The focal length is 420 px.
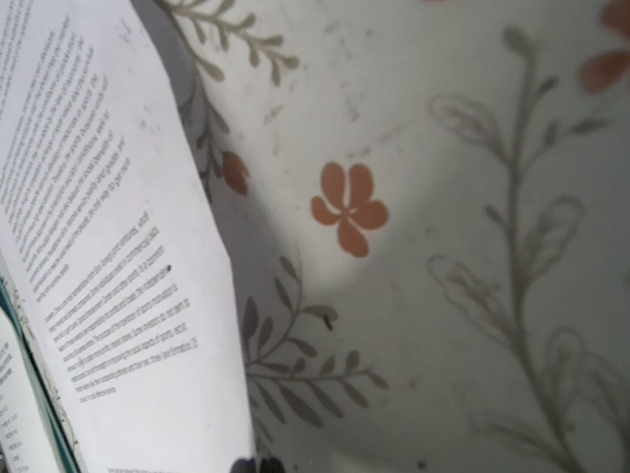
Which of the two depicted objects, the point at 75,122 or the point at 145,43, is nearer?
the point at 145,43

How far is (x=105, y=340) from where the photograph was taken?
0.16 meters

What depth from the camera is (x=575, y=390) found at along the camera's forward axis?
0.225 ft

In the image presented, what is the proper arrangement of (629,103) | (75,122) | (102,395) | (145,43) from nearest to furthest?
(629,103)
(145,43)
(75,122)
(102,395)

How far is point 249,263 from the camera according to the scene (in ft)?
0.34

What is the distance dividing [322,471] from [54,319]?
0.531 feet

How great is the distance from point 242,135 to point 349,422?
0.216 feet

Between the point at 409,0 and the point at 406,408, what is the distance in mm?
69

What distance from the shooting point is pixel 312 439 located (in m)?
0.11

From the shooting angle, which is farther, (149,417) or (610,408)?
(149,417)

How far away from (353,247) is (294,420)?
0.164 feet

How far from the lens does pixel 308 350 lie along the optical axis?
0.325 ft

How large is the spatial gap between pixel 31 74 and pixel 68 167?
3.8 cm

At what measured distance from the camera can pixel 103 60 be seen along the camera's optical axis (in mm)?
115

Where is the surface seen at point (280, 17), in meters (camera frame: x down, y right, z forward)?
(-0.040, -0.007, 0.082)

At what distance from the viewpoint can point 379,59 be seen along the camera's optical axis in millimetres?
73

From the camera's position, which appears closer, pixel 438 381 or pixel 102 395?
pixel 438 381

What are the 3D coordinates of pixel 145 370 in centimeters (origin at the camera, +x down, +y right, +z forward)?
(4.5, -6.1, 14.3)

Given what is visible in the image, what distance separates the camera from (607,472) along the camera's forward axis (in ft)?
0.23

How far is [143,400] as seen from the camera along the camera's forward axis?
0.493 ft

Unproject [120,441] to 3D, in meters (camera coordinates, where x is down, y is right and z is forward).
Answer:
(0.086, -0.088, 0.176)

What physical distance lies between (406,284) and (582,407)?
3.0 cm

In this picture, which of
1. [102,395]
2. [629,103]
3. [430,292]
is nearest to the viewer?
[629,103]
